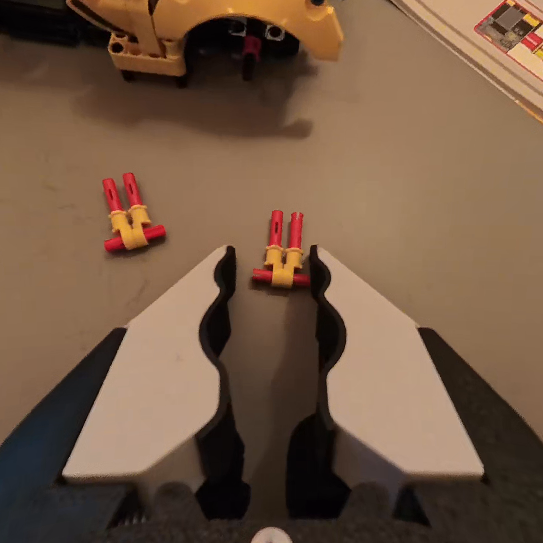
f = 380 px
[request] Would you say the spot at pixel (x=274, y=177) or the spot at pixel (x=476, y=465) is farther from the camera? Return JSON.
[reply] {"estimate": "spot at pixel (x=274, y=177)"}
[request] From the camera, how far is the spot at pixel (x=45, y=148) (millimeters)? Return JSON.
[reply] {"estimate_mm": 168}
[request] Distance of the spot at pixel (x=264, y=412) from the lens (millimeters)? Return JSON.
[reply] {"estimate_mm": 136}
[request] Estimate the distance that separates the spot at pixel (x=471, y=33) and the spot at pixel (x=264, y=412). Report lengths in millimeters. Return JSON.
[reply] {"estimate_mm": 206}
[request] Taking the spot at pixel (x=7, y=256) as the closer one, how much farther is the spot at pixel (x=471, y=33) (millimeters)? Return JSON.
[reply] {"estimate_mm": 42}
